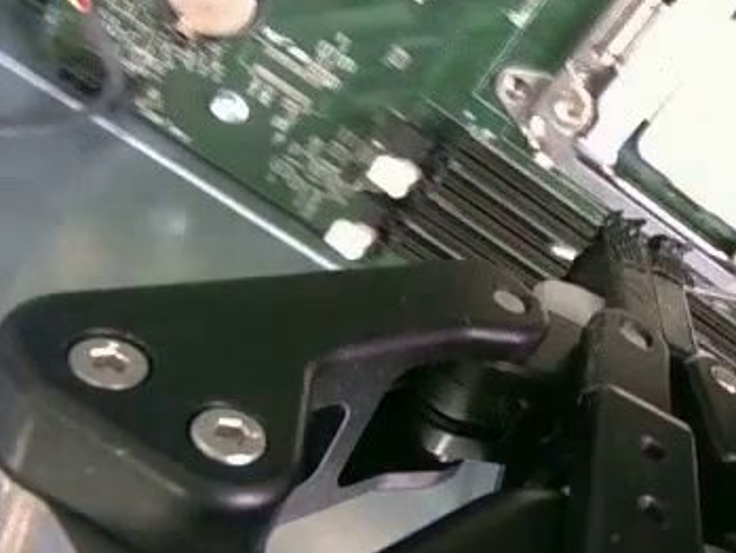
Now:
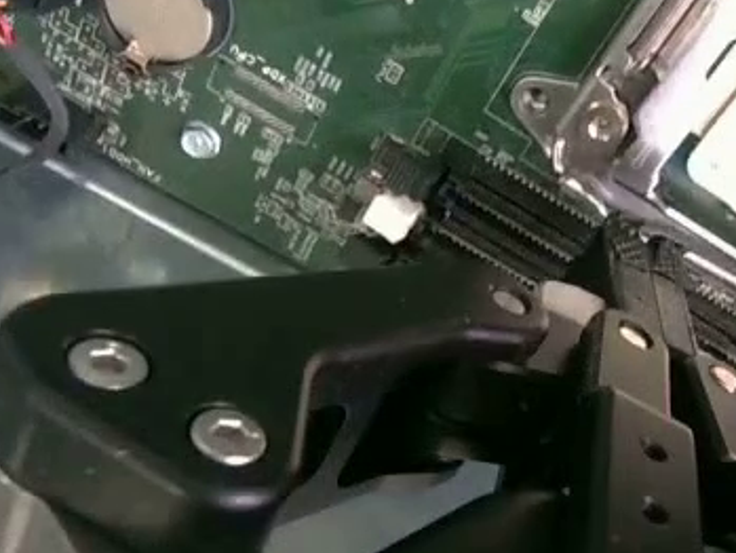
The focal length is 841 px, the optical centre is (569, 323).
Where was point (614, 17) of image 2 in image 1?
[583, 23]
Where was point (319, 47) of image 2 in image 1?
[338, 33]
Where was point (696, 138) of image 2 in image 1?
[647, 124]
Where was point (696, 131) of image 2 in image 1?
[648, 119]
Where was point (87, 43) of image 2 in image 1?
[138, 18]
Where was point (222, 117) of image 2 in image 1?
[249, 87]
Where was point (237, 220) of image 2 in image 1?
[251, 178]
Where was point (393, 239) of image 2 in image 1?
[394, 194]
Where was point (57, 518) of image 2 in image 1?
on the gripper
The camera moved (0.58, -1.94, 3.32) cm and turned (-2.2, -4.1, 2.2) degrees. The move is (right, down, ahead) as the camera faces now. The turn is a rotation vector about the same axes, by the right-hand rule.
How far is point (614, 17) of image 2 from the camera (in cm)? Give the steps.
In image 1: (583, 23)
Lens distortion: small
Without the rotation = (583, 23) rotated by (2.2, 4.1, -2.2) degrees = (632, -16)
Disparity in y = -16 − 17 = -33 px
Pixels from centre = -16 − 323 = -339 px
Depth = (focal length × move down − pixels from centre × move ahead) ÷ disparity = (841 × (-1.94) − (-339) × 3.32) ÷ (-33) = (-1631.54 − (-1125.48)) ÷ (-33) = -506.06 ÷ (-33) = 15.3 cm
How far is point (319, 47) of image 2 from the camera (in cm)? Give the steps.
In image 1: (338, 33)
Lens distortion: small
Without the rotation = (338, 33) rotated by (2.2, 4.1, -2.2) degrees = (387, 10)
Disparity in x = 387 − 319 = 68 px
Pixels from centre = 387 − 569 = -182 px
Depth = (focal length × move right − pixels from centre × move ahead) ÷ disparity = (841 × 0.58 − (-182) × 3.32) ÷ 68 = (487.78 − (-604.24)) ÷ 68 = 1092.02 ÷ 68 = 16.1 cm
